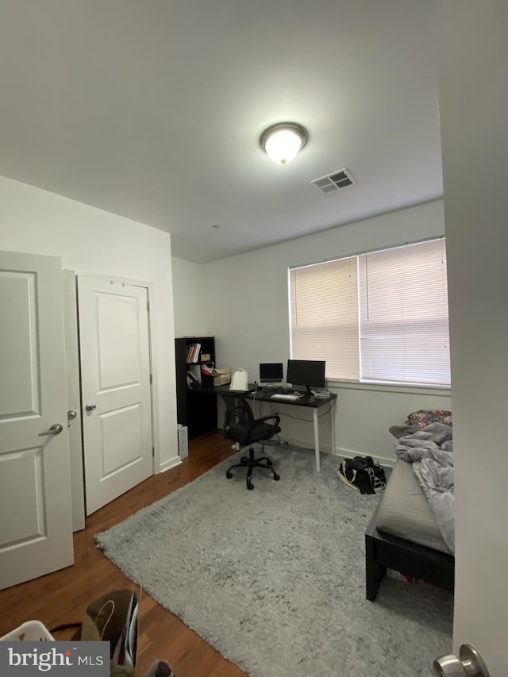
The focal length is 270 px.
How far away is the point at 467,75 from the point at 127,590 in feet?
4.68

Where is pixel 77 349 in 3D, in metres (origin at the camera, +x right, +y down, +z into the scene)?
(-1.48, 0.09, 2.22)

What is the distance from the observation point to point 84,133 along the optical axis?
1.57 metres

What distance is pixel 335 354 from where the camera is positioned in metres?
3.29

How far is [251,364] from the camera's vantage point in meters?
3.95

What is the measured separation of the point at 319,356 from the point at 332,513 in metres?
1.73

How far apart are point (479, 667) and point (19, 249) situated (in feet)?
9.52

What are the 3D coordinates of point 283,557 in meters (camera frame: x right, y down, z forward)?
(0.20, 1.46, 1.77)

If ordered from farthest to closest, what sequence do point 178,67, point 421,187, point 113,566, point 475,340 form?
point 421,187 > point 113,566 > point 178,67 > point 475,340

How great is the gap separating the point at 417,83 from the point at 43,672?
249 centimetres

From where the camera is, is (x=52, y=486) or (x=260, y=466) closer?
(x=52, y=486)

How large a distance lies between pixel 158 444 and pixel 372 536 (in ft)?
7.44

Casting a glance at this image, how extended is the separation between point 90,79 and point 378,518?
105 inches

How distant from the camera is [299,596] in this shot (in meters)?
1.50

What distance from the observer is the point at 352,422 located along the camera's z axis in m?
3.12

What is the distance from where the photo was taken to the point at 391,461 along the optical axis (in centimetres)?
291

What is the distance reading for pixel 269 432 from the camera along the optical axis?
8.83 feet

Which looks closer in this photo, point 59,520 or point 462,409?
point 462,409

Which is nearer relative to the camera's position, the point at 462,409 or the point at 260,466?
the point at 462,409

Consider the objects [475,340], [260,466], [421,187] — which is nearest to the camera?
[475,340]

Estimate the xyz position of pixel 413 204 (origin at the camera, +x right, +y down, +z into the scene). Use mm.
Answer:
(1598, -1347, 2662)

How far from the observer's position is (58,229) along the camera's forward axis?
86.8 inches

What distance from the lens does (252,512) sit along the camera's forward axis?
7.29 ft
